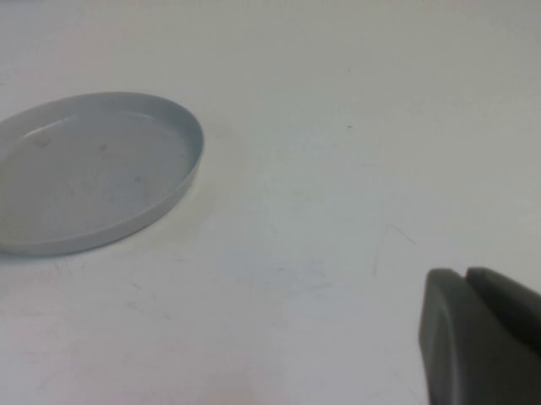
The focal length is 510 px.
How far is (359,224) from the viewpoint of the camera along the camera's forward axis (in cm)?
34.2

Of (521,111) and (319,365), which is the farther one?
(521,111)

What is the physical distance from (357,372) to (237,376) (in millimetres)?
61

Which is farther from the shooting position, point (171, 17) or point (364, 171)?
point (171, 17)

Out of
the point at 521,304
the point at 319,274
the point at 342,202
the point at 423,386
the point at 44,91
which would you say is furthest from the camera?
the point at 44,91

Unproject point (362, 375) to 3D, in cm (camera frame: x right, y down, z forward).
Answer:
(4.7, 8.1, 25.9)

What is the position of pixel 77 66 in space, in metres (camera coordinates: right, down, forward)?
(-0.202, -0.156, 0.545)

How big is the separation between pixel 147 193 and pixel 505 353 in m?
0.322

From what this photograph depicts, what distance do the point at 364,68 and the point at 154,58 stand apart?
222 mm

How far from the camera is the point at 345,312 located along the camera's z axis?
288mm

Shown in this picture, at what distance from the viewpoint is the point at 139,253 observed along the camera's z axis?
1.090ft

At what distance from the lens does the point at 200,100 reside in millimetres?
477

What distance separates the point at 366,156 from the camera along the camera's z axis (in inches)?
15.67

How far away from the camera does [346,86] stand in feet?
1.587

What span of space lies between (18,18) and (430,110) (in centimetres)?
53.4

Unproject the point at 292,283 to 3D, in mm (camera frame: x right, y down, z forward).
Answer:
(14, 42, 306)

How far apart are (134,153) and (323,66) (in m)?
0.218

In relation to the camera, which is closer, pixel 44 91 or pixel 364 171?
pixel 364 171

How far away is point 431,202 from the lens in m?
0.353

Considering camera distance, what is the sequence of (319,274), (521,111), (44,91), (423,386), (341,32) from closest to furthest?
(423,386)
(319,274)
(521,111)
(44,91)
(341,32)

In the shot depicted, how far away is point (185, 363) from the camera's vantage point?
0.885 ft

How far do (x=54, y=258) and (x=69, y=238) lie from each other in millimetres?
20

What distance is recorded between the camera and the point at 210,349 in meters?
0.275
